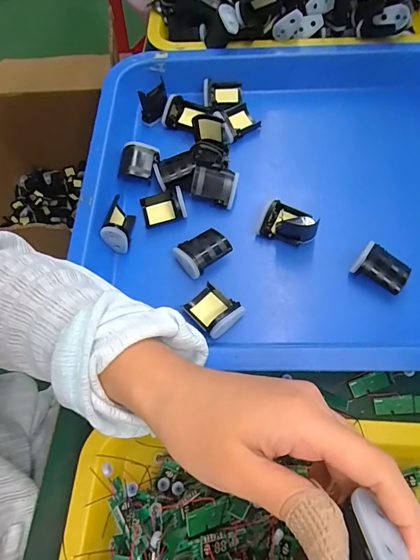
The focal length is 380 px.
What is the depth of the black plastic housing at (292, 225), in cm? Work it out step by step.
Edge pixels: (263, 216), (315, 235)
Physical size ≈ 5.0 cm
Apparent size = sqrt((315 - 263)^2 + (235 - 216)^2) = 55 px
Depth = focal length * physical size / apparent size = 380 * 5.0 / 55 = 34.5 cm
